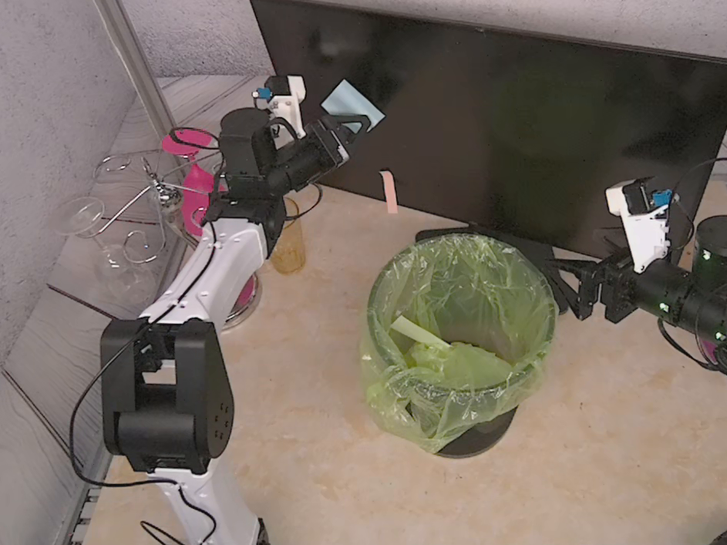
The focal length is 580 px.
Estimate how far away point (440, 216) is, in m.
0.955
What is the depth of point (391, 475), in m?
0.850
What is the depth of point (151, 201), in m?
0.838
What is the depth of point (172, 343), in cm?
51.6
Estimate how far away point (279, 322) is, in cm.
101.7
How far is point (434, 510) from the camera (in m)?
0.822
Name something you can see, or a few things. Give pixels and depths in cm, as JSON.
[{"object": "small pink strip note", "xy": [391, 196], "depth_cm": 93.1}]
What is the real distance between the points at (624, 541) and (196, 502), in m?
0.566
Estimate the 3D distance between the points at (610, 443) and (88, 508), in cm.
76.7
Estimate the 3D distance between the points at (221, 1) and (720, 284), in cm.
87.1
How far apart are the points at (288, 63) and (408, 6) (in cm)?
24.9
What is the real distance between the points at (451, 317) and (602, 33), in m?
0.555
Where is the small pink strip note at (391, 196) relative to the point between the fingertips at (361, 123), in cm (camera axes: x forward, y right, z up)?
8.1, 3.7, -10.2
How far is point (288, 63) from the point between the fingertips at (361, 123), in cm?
13.7
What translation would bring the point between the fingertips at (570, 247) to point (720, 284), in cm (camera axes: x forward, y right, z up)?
-17.7, 9.1, -2.5
